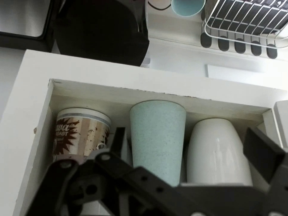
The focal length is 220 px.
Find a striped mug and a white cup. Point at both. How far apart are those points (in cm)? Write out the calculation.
Striped mug: pixel (83, 132), depth ≈ 32.8 cm
White cup: pixel (218, 153), depth ≈ 32.2 cm
Offset across the image ≈ 20.1 cm
Depth offset = 32.8 − 32.2 = 0.6 cm
Straight-line distance = √(offset across the image² + depth offset²) = √(20.1² + 0.6²) = 20.1 cm
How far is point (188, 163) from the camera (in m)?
0.36
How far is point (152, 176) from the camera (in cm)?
9.4
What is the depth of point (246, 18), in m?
0.74
